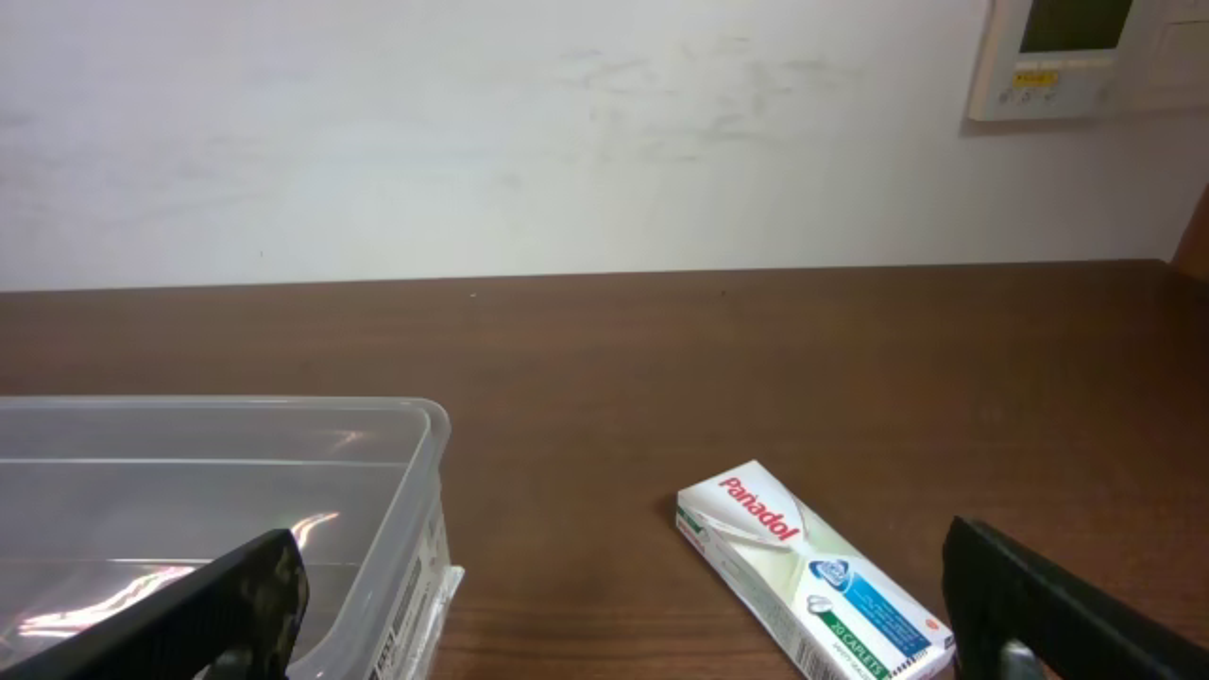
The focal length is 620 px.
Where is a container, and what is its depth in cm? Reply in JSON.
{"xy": [148, 480], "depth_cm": 29.3}
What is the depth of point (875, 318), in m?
0.523
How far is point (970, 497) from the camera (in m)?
0.337
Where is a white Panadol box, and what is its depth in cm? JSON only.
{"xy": [851, 626], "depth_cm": 23.7}
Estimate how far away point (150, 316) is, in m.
0.580
